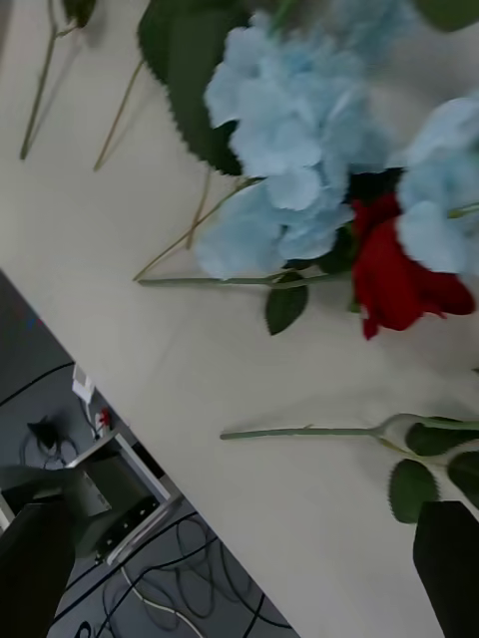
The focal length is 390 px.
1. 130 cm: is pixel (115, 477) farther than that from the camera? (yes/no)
No
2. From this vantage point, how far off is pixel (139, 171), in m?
0.407 m
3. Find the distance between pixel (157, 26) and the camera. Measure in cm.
28.2 cm
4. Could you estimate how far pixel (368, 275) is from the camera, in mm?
231 mm
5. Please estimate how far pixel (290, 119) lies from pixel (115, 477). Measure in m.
0.670 m
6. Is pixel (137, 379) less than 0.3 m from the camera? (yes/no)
No
